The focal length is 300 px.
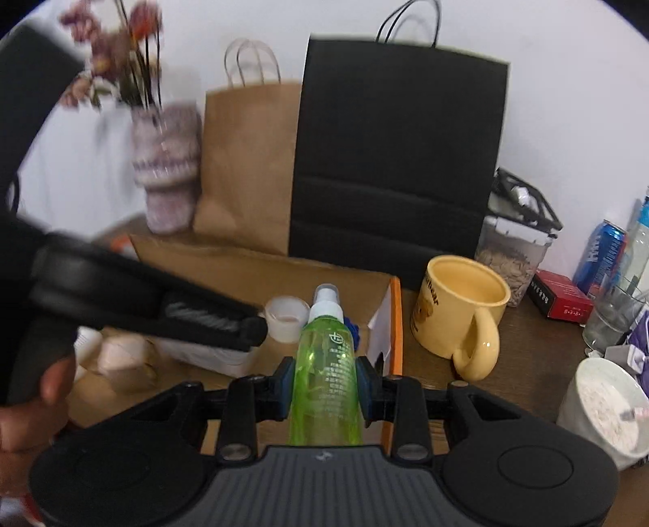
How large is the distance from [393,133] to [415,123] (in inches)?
1.23

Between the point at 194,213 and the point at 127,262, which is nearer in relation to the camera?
the point at 127,262

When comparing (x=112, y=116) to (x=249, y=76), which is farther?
(x=112, y=116)

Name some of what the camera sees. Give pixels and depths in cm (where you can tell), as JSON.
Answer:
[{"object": "white cup", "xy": [604, 413]}, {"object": "green spray bottle", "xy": [326, 377], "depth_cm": 12.3}]

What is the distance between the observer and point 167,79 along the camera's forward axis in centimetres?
44.5

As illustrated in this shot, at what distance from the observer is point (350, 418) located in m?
0.110

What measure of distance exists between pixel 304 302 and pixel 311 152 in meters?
0.199

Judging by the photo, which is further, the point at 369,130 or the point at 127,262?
the point at 369,130

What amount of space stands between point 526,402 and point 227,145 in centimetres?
54.7

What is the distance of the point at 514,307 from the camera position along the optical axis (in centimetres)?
38.9

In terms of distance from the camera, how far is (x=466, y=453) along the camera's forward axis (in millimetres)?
52

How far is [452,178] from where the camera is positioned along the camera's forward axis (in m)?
0.320

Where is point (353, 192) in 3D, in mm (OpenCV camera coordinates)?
(35, -128, 371)

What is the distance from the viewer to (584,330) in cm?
33.9

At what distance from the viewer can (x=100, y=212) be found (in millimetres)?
706

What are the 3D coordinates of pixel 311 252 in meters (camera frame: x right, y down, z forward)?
(-0.021, -0.058, 0.432)

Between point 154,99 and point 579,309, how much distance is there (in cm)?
80.5

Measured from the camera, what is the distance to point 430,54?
25.2 cm
